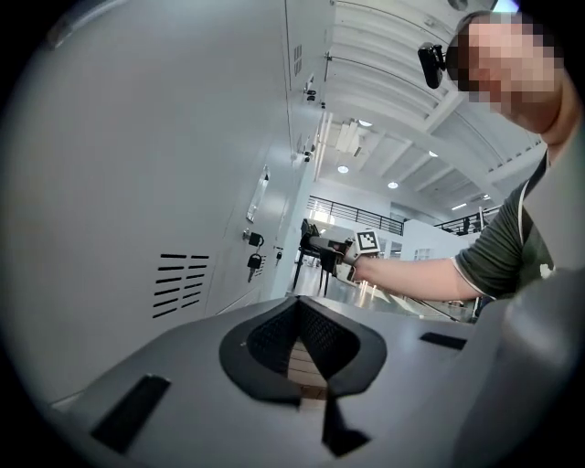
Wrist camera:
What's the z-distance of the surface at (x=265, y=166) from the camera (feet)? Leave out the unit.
0.8
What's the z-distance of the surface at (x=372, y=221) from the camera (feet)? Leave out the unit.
22.6
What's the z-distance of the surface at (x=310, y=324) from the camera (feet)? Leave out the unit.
0.3
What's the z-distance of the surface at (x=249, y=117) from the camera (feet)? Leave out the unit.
0.5
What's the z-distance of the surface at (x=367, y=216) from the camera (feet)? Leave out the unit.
22.8
